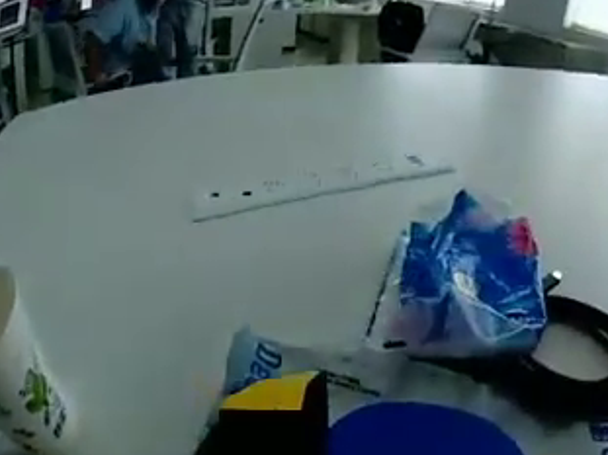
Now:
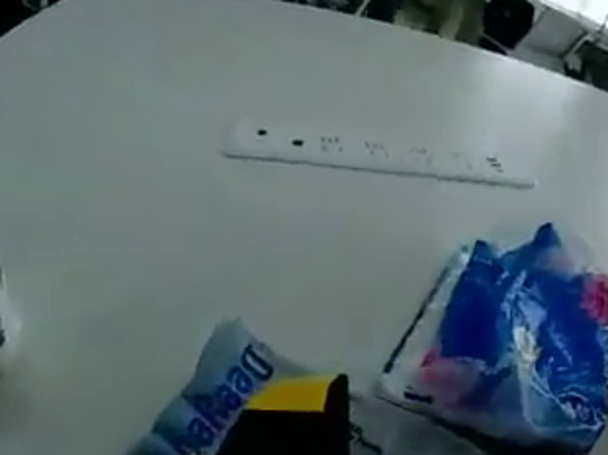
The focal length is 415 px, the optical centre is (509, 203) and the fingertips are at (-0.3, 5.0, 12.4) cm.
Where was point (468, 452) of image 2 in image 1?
[443, 375]
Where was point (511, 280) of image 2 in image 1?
[441, 241]
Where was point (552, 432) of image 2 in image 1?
[501, 340]
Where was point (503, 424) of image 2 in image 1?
[462, 345]
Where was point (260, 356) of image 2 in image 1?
[270, 349]
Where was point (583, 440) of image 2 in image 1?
[527, 339]
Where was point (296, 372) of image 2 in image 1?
[298, 355]
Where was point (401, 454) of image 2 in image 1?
[392, 389]
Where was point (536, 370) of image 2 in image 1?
[479, 300]
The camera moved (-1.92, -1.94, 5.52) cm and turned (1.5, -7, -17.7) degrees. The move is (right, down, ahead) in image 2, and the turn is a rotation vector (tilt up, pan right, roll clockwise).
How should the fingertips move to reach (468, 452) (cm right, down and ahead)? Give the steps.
Same point in image 1: (443, 375)
Lens distortion: too large to triangulate
Depth ≈ 15.1 cm
Right of the camera ≈ -1.7 cm
Down from the camera ≈ 10.5 cm
Offset = (right, down, depth) - fingertips = (-1.7, 10.5, 15.1) - (-0.3, 5.0, 12.4) = (-1.4, 5.5, 2.7) cm
If I closed now, would that point be between the fingertips? no
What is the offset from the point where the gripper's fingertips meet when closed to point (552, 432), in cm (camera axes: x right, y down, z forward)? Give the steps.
Same point in image 1: (501, 340)
Lens distortion: too large to triangulate
Depth ≈ 15.3 cm
Right of the camera ≈ 1.8 cm
Down from the camera ≈ 9.5 cm
Offset = (right, down, depth) - fingertips = (1.8, 9.5, 15.3) - (-0.3, 5.0, 12.4) = (2.1, 4.5, 2.9) cm
If I closed now, would that point be between the fingertips? no
